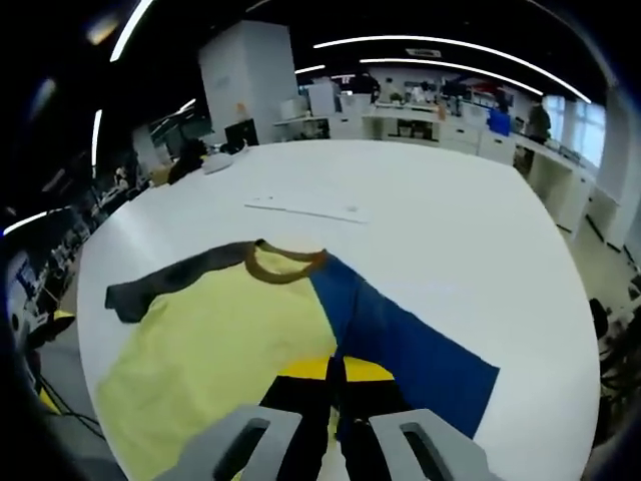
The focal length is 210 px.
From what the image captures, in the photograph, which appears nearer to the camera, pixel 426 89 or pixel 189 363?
pixel 189 363

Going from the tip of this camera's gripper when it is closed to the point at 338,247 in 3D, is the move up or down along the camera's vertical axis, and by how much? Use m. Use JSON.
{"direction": "up", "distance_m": 0.072}

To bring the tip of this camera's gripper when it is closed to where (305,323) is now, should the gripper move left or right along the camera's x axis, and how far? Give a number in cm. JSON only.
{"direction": "left", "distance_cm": 3.9}

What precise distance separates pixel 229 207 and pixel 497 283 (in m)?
0.567

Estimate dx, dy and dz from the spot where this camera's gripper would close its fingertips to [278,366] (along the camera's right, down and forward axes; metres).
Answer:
(-0.064, 0.053, 0.063)

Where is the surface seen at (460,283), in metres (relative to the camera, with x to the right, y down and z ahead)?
(0.169, 0.032, 0.242)

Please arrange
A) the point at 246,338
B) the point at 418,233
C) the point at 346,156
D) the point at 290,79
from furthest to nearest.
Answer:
the point at 290,79 → the point at 346,156 → the point at 418,233 → the point at 246,338

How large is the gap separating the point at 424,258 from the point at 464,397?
195 millimetres

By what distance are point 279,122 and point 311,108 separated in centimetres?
51.0

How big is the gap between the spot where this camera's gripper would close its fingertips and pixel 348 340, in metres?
0.077

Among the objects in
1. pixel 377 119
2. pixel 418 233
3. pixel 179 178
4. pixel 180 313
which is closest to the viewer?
pixel 180 313

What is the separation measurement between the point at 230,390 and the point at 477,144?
2.363 meters

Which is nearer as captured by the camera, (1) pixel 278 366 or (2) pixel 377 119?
(1) pixel 278 366

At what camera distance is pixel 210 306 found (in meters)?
0.256

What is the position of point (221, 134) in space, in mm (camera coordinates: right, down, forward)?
(-1711, -1937, 2604)

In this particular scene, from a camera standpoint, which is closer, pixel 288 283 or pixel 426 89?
pixel 288 283

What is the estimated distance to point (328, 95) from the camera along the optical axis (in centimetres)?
182.8

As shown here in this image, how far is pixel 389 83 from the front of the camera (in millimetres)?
3703

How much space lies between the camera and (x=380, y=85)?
149.30 inches

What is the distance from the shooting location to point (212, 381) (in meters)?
0.179

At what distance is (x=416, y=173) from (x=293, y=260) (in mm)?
415

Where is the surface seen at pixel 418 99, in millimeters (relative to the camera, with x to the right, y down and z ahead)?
(1985, -3622, 3561)

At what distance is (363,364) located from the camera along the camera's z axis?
3.84 inches

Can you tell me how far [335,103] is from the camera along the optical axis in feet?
6.156

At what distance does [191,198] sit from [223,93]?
2916 millimetres

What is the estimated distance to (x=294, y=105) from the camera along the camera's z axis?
2.080 metres

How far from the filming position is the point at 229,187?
0.596 m
